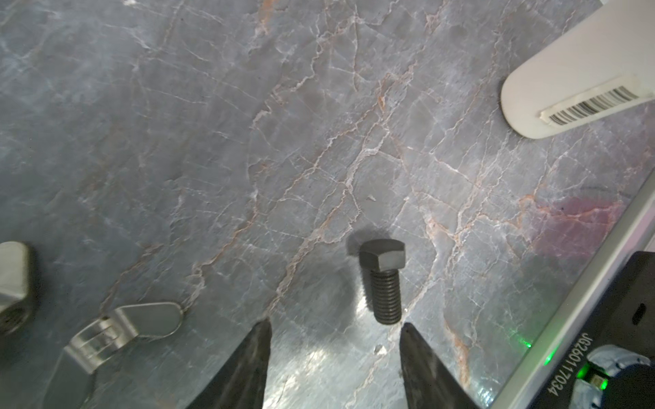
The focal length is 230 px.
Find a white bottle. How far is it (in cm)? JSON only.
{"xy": [590, 75], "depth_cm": 11.4}
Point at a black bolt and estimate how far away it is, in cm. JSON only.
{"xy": [383, 252], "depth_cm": 11.5}
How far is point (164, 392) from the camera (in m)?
0.114
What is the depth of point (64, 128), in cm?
11.6
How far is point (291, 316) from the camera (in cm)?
12.7
